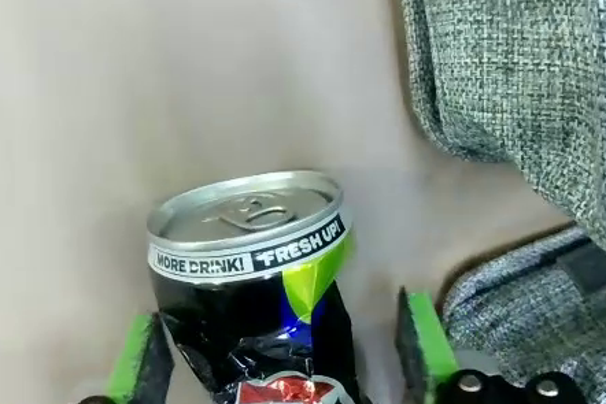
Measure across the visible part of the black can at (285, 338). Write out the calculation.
Physical size ≈ 4.7 cm
Edges: (185, 359), (350, 326)
Size in pixels = √((350 − 185)² + (359 − 326)²) = 168 px
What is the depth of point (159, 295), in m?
0.124
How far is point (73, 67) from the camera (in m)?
0.141
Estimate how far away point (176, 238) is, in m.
0.120
